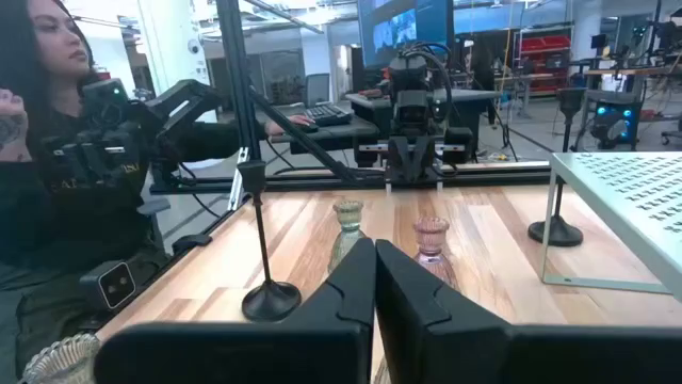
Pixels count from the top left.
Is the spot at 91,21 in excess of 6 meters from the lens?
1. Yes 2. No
2
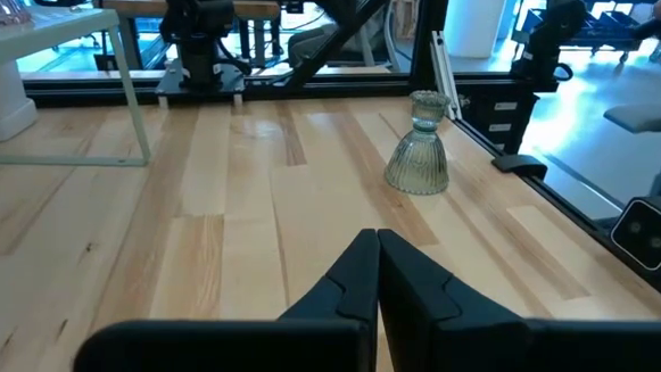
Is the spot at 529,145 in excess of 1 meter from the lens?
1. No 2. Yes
2
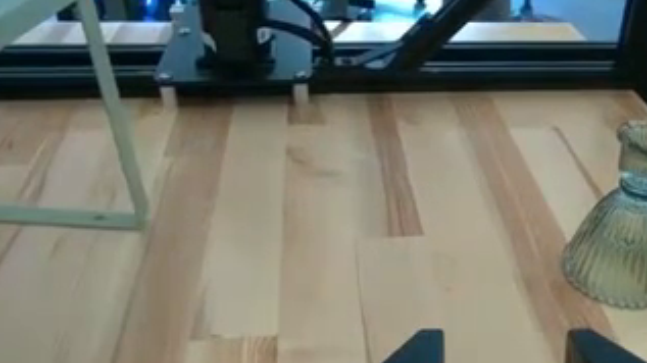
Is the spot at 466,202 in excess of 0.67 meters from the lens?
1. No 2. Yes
1
